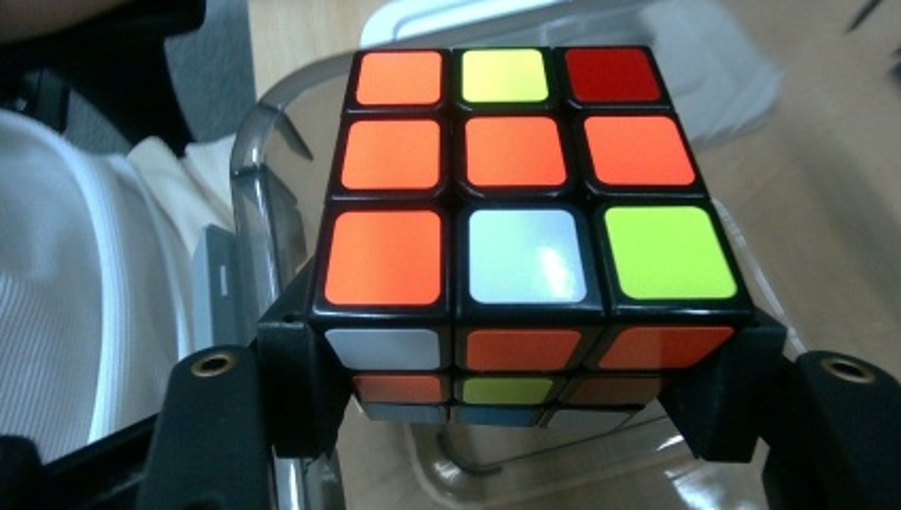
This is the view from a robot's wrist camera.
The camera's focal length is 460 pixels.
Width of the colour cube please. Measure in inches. Looks like 2.4 in.
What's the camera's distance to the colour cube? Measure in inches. Looks like 2.6 in.
